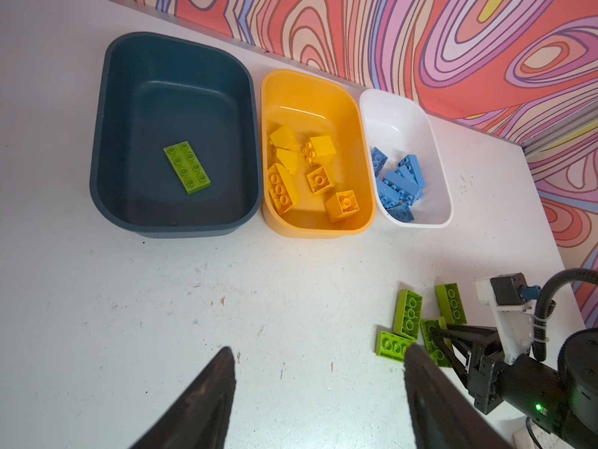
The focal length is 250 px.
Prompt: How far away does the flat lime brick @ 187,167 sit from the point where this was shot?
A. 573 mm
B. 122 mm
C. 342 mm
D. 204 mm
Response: C

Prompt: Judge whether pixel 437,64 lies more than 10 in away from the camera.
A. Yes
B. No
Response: A

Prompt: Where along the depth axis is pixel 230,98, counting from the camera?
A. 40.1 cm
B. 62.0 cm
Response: A

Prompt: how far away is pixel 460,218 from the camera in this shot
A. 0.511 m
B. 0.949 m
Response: A

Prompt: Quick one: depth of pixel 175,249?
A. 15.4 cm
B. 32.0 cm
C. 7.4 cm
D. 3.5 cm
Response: B

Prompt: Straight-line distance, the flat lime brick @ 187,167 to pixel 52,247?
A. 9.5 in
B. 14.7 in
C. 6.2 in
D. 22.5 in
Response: C

